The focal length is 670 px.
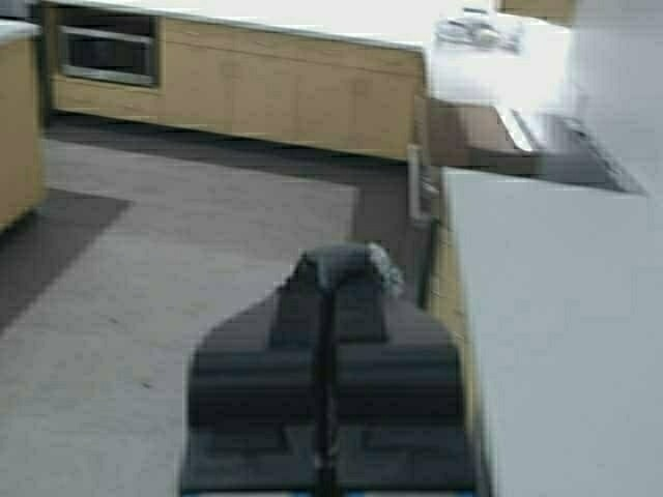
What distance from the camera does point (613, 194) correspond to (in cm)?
177.9

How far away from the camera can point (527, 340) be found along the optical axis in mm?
1099

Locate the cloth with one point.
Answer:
(386, 269)

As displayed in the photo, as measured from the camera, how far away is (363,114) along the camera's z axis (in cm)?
377.5

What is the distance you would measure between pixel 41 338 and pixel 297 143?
201.9 centimetres

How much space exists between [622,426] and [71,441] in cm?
147.4

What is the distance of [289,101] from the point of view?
3783mm

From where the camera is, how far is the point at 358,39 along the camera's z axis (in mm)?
3599

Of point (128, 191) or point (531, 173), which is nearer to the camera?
point (531, 173)

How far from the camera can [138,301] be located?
2.43 m

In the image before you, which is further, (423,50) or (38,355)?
(423,50)

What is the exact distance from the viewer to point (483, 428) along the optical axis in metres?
0.91

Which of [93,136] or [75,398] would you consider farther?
[93,136]

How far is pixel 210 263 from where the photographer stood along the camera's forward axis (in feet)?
8.93

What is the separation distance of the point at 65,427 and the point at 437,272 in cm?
111.9

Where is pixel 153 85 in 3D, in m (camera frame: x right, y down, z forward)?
(-1.141, -0.845, 3.810)

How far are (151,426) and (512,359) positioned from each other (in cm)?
123.1

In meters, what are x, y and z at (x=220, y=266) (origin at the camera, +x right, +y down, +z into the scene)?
(-0.540, 0.137, 2.702)
